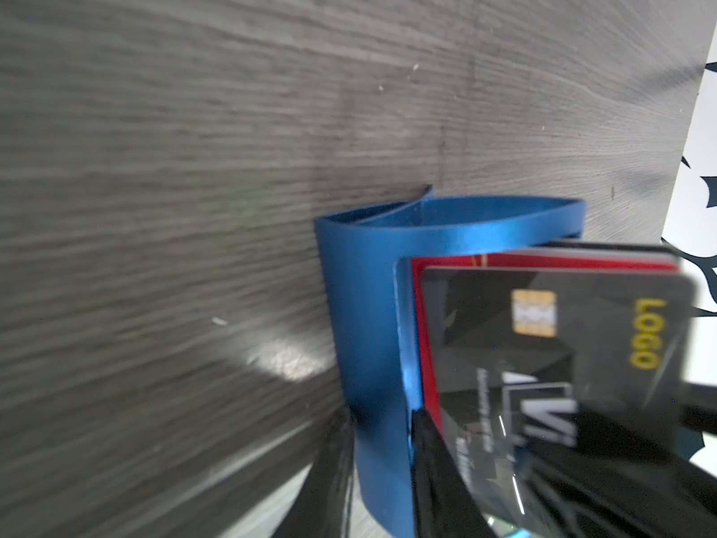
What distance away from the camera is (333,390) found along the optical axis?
0.095 meters

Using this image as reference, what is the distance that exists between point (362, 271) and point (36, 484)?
2.69 inches

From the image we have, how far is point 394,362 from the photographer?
0.249 feet

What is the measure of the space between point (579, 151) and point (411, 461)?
182 mm

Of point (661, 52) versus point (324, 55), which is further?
point (661, 52)

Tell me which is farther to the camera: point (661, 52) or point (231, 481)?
point (661, 52)

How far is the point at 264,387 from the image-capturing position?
8.0cm

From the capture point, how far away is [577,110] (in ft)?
0.502

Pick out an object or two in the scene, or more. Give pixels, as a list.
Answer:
- cards [544,344]

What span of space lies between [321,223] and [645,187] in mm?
394

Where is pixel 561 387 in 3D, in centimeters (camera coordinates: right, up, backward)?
(4.8, -2.6, -6.8)

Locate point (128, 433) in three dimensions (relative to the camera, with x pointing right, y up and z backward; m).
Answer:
(-0.046, -0.031, -0.064)

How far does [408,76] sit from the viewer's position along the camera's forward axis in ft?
0.270

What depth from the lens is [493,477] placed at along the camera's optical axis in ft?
0.285

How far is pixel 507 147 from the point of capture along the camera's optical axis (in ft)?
0.394

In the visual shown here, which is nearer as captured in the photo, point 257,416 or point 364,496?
point 257,416

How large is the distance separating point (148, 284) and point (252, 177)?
0.091 ft

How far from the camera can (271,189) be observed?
0.068 meters
